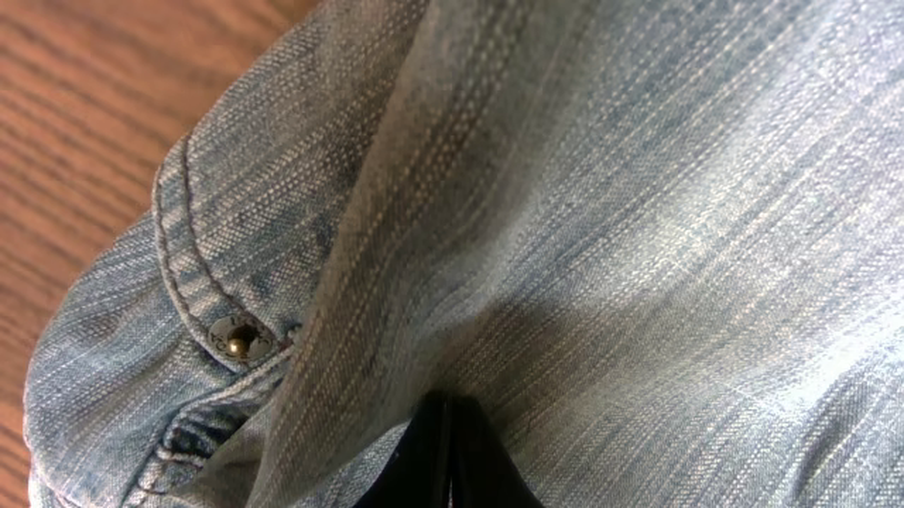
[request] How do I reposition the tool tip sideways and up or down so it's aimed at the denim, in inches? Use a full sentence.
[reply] To line the gripper up with the denim, it should move 0.7 inches to the right and 1.7 inches up.
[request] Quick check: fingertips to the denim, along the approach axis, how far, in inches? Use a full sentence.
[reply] Looking down the gripper's axis, the fingertips are behind the denim by 0.4 inches.
